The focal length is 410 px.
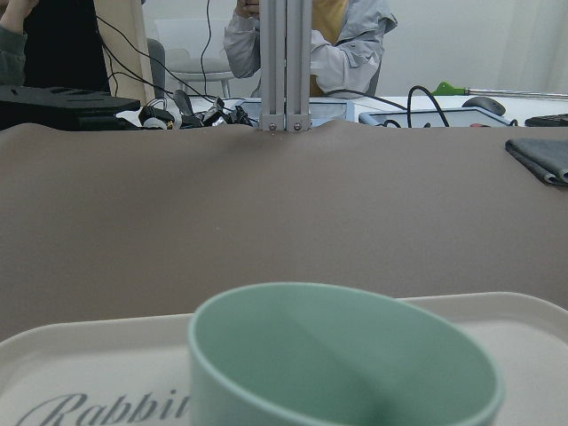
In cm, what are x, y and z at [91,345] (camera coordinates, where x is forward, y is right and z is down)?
(20.8, -9.7, 6.6)

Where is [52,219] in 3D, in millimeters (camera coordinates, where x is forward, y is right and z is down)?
(336, -189, 4)

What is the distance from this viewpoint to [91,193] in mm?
382

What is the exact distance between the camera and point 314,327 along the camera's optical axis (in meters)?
0.159

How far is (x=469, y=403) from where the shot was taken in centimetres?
13.5

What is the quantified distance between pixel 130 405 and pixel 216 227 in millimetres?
164

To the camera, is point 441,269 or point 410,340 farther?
point 441,269

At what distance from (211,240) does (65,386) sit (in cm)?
14.4

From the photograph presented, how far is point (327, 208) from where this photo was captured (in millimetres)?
362

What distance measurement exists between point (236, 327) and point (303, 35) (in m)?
0.436

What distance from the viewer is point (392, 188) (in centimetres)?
40.0

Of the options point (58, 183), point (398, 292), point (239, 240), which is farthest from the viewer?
point (58, 183)

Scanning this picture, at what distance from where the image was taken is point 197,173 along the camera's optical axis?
42.9 centimetres

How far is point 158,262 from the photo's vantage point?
0.285 meters

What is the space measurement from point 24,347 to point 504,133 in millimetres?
590

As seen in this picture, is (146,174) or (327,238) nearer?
(327,238)

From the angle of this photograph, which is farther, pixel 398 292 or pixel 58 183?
pixel 58 183

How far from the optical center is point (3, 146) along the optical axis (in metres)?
0.490

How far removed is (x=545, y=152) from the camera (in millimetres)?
455

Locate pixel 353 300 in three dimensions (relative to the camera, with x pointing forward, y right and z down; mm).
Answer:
(155, 26, 32)

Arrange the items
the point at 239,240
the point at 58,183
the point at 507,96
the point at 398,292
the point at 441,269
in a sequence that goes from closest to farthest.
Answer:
the point at 398,292 → the point at 441,269 → the point at 239,240 → the point at 58,183 → the point at 507,96

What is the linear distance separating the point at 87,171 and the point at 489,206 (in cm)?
39.3

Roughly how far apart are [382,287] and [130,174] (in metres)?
0.287
